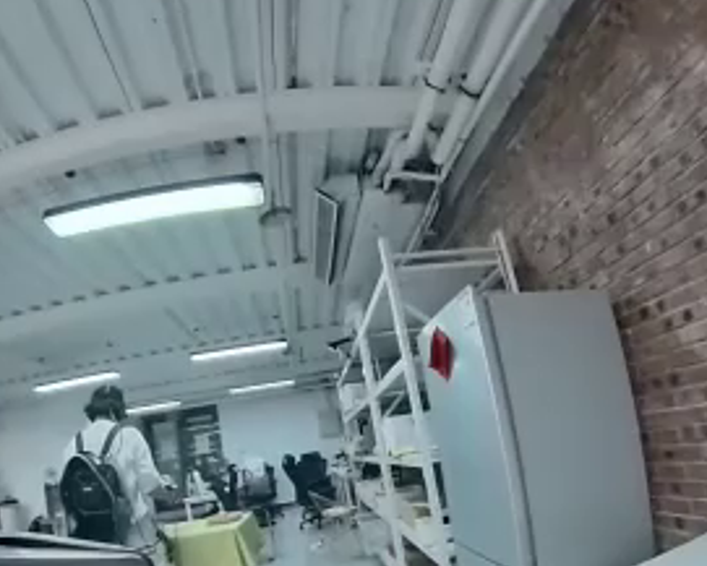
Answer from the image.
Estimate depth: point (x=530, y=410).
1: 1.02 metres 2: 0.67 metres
1
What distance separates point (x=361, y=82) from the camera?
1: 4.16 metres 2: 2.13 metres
2
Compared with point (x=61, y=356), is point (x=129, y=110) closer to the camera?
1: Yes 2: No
1
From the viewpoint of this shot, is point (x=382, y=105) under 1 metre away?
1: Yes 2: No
2
